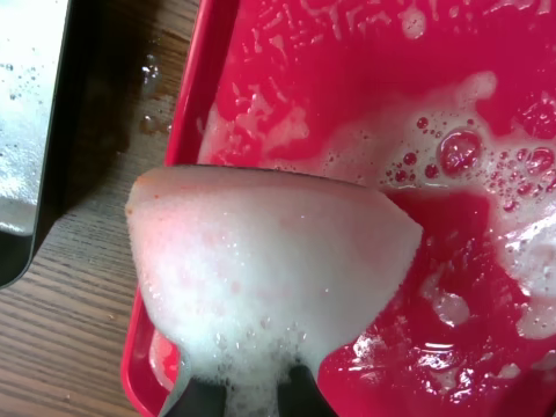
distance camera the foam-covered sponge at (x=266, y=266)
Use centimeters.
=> 7.7 centimeters
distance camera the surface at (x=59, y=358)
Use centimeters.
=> 20.6 centimeters
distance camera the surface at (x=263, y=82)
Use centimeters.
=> 16.2 centimeters
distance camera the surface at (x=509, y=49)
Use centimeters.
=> 16.7 centimeters
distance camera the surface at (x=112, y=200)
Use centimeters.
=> 17.7 centimeters
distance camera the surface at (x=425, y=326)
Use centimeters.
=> 21.6 centimeters
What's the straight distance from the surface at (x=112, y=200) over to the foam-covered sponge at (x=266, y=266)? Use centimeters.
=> 12.7 centimeters
